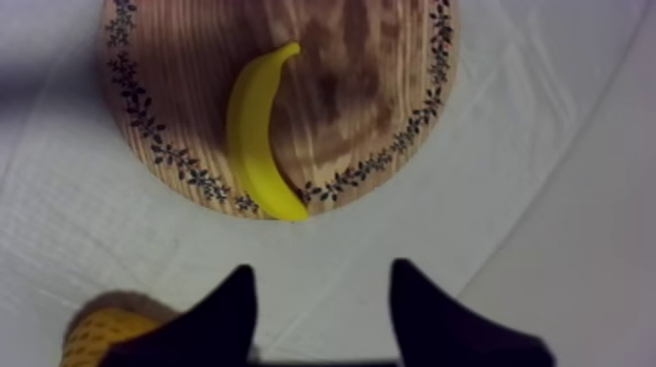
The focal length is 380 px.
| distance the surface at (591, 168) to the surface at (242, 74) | 18.0 inches |
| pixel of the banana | (256, 132) |
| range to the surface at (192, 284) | 13.4 inches |
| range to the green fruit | Green fruit not visible |
